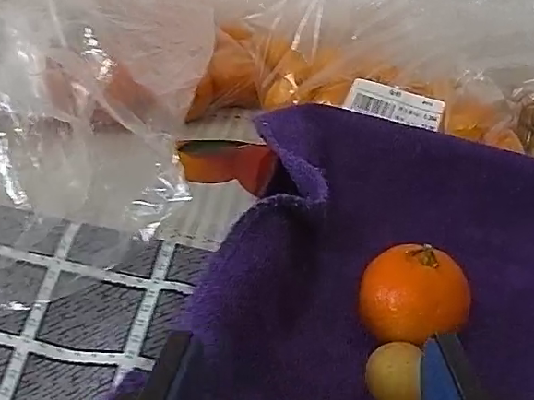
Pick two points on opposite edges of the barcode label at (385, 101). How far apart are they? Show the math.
Real size ≈ 5.8 cm
Opposite edges: (347, 92), (443, 116)
Apparent size = sqrt((443 - 347)^2 + (116 - 92)^2) = 99 px
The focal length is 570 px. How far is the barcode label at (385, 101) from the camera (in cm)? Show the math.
Depth = focal length * real size / apparent size = 570 * 5.8 / 99 = 33.4 cm
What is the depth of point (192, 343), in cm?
10.7
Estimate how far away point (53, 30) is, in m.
0.259
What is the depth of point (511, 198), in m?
0.285
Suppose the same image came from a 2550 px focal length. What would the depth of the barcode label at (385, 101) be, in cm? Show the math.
Depth = focal length * real size / apparent size = 2550 * 5.8 / 99 = 149.4 cm
